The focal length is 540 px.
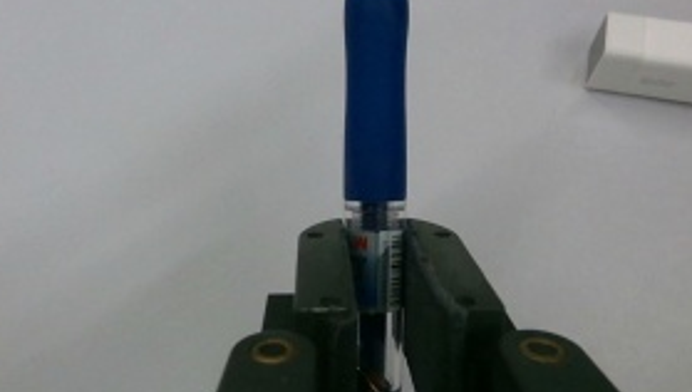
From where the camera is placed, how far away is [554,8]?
0.221 m

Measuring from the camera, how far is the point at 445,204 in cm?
18.0

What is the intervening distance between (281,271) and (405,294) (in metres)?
0.078

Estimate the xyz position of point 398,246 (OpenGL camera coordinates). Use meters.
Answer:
(0.009, -0.009, -0.098)

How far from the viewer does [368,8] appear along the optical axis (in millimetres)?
93

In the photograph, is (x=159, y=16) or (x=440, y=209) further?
(x=159, y=16)

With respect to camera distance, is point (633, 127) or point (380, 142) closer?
point (380, 142)

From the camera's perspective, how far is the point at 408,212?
7.04 inches

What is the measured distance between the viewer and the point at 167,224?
178mm

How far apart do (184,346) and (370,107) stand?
0.103 meters

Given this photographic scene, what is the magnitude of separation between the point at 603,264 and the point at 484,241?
0.122 ft

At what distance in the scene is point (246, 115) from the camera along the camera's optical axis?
7.79 inches

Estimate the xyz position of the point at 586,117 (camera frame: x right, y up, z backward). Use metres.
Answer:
(0.086, 0.028, -0.196)

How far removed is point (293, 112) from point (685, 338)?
14.5cm

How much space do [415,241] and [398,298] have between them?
0.44 inches

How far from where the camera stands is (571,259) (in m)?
0.170

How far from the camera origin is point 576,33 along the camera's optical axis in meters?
0.215

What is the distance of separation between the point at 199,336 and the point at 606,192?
0.140m

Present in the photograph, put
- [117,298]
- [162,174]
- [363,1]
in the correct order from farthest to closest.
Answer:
[162,174]
[117,298]
[363,1]

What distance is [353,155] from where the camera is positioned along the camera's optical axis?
97 millimetres

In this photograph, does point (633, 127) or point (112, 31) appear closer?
point (633, 127)

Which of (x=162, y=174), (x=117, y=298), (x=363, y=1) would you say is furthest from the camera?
(x=162, y=174)

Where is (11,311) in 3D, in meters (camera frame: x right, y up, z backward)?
(-0.106, -0.036, -0.164)
